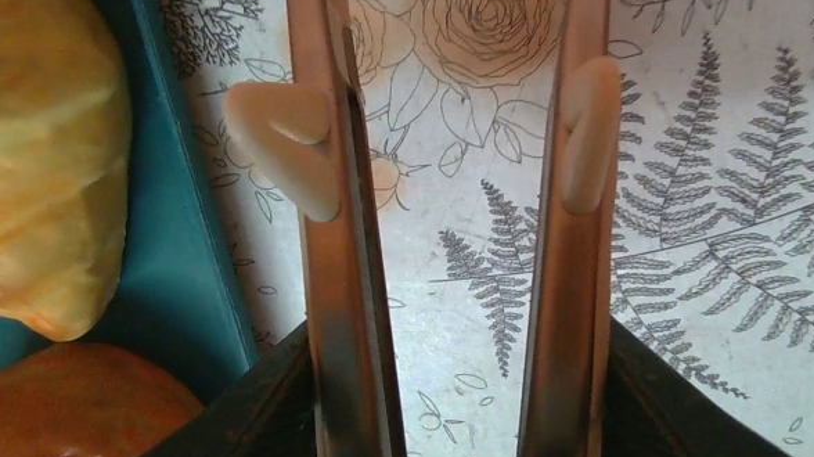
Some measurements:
Input: To come in line with the gripper, should the golden-orange bread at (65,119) be moved right or left in this photo?
Output: right
Input: As pictured, is the tray at (176,313) to the left or the right of the gripper fingers?
Output: left
Input: Should the gripper go down or up in the frame to narrow its gap to the golden-orange bread?
Output: up
Input: For reaching the golden-orange bread, does the tray at (176,313) go up or down in the picture?
Output: up
